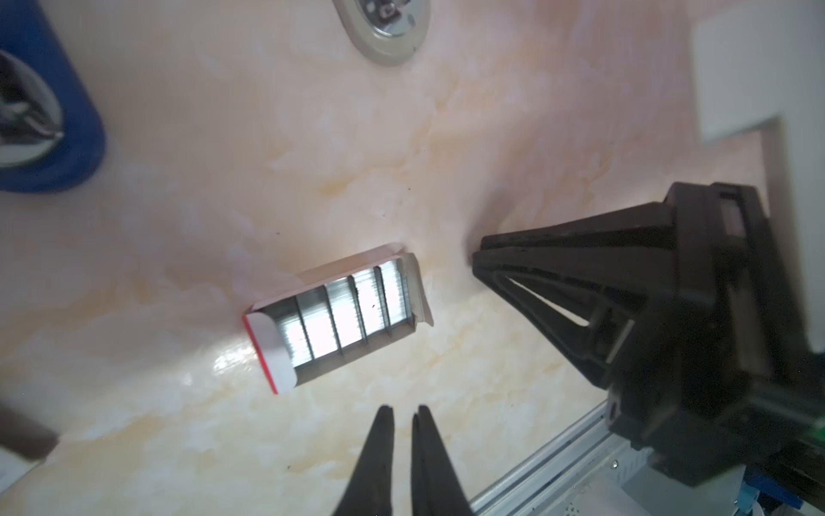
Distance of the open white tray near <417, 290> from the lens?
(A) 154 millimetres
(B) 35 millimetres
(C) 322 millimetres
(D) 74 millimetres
A
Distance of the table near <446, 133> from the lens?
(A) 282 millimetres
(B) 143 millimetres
B
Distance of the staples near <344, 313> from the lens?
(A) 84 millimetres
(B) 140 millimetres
B
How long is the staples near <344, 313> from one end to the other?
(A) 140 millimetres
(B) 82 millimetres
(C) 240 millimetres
B
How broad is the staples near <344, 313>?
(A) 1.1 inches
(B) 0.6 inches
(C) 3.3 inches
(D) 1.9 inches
D
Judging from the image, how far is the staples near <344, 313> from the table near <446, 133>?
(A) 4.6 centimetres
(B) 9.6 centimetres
B
